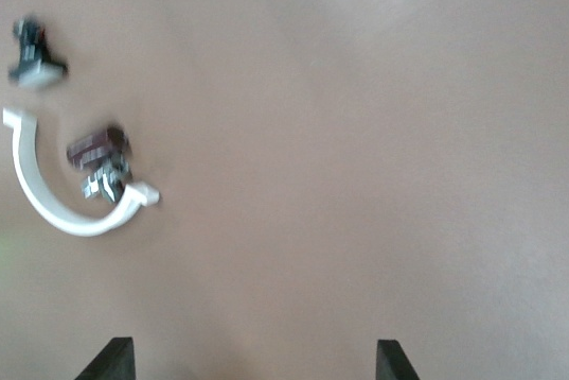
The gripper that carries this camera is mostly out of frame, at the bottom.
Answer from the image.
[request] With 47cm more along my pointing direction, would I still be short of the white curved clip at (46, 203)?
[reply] No
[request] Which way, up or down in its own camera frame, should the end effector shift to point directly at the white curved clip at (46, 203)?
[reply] up
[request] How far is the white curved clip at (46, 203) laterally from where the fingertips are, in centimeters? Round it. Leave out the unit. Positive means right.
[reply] -26
